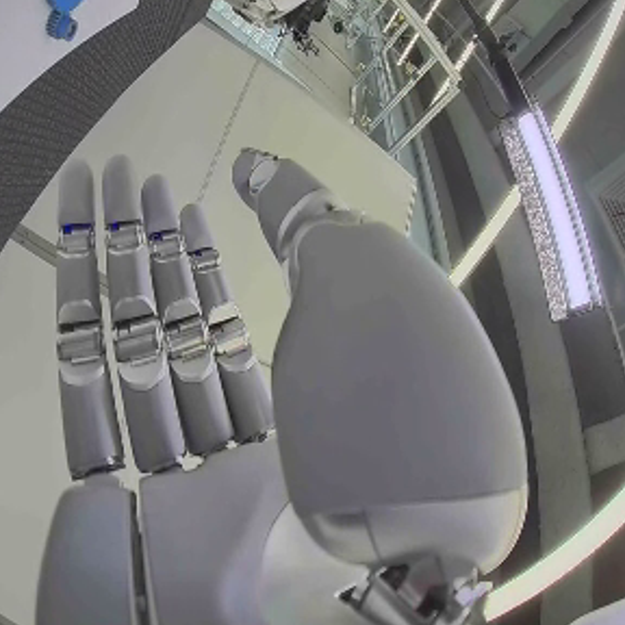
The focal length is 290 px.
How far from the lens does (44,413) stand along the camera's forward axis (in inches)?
28.99

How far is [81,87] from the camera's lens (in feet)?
0.725

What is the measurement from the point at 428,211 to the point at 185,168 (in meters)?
1.946

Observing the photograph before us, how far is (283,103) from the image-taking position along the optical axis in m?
1.023

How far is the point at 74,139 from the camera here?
0.263 meters

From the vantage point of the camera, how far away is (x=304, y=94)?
1040 mm

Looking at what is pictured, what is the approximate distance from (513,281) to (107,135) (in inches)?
94.85

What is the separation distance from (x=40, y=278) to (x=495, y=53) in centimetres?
141.9

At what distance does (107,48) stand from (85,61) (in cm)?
4.6

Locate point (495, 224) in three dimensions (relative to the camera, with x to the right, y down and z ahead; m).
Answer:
(1.276, -0.448, 1.769)

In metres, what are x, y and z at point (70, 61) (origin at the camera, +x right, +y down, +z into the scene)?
(-0.233, -0.188, 0.176)

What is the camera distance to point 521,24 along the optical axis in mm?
2101

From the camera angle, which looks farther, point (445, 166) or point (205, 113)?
point (445, 166)

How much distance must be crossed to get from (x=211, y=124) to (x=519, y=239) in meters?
2.047

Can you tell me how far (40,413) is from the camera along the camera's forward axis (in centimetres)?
73.2

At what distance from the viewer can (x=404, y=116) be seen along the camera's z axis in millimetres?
2541

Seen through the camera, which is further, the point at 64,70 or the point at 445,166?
the point at 445,166

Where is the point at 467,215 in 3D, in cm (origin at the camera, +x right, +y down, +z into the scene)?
(127.6, -59.5, 215.2)

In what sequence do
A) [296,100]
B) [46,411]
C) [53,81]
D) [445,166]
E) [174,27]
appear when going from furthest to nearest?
1. [445,166]
2. [296,100]
3. [46,411]
4. [174,27]
5. [53,81]

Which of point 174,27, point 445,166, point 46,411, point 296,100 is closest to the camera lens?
point 174,27

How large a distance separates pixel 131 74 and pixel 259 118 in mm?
722

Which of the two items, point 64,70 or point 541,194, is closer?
point 64,70

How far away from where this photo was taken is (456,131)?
2380 millimetres
